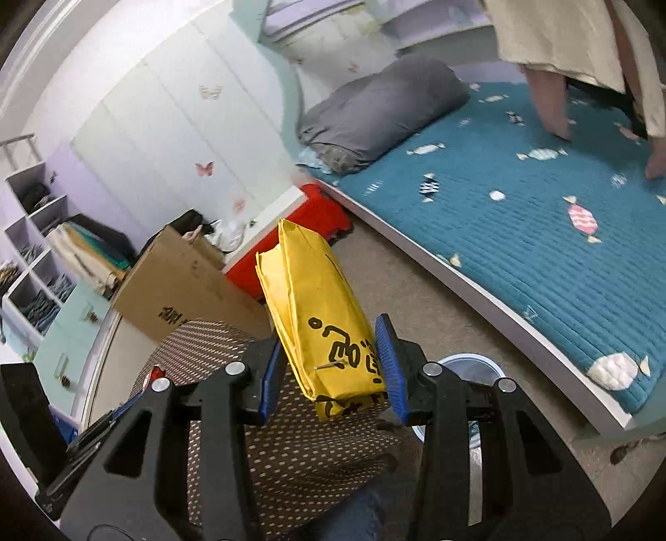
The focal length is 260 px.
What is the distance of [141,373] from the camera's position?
465 mm

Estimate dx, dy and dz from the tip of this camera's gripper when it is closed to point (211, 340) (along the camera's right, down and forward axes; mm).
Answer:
(-202, 101, 238)

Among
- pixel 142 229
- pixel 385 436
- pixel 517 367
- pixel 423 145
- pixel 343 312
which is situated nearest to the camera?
pixel 343 312

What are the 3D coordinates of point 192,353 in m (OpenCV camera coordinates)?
(-0.248, 0.171, 0.375)

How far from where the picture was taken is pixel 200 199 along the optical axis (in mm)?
1536

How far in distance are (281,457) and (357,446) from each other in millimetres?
129

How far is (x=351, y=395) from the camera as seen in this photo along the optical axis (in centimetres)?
8.5

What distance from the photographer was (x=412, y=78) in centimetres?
100.4

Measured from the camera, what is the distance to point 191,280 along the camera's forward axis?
3.450 ft

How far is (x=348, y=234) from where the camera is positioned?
5.424 ft

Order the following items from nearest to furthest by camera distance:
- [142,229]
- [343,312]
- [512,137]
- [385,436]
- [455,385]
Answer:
1. [455,385]
2. [343,312]
3. [385,436]
4. [512,137]
5. [142,229]

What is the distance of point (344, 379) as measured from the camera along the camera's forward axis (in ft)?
0.283

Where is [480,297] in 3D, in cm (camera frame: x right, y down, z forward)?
(32.3, 9.2, 50.2)

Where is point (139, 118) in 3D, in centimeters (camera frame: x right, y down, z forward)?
(-127.2, -89.4, 112.0)

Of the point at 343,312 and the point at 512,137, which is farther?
the point at 512,137

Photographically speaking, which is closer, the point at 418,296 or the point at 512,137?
the point at 512,137

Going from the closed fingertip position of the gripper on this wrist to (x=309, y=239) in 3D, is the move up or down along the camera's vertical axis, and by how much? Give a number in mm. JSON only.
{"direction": "up", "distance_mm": 45}

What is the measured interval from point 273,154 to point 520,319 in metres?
1.634

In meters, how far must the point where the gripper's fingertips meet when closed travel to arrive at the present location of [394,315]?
0.994

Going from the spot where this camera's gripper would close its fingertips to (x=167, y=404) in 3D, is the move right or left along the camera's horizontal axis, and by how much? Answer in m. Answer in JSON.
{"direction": "left", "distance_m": 0.050}

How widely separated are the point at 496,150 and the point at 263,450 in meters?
0.987

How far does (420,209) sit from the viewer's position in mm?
741

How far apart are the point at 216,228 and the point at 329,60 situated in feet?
4.498

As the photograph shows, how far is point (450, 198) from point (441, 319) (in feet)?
1.576

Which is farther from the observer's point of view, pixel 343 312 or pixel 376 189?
pixel 376 189

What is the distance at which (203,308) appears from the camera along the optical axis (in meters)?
1.122

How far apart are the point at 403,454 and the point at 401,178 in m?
0.992
